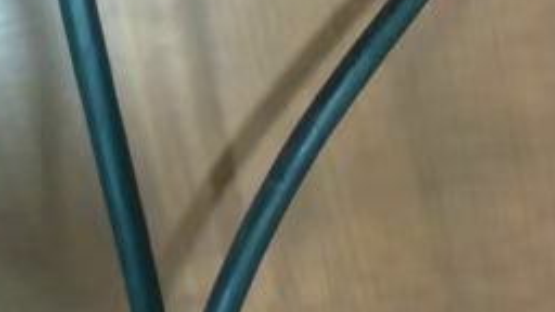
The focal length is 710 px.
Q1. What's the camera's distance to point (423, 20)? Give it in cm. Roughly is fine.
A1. 14

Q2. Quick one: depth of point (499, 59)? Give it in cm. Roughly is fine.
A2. 15

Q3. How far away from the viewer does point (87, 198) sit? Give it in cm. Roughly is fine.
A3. 11

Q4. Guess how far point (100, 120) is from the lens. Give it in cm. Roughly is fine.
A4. 10

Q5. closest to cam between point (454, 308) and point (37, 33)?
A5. point (37, 33)

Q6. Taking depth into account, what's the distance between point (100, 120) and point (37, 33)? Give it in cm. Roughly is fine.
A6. 2

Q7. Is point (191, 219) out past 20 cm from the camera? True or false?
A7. false

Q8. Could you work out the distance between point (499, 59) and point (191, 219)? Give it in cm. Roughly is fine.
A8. 7

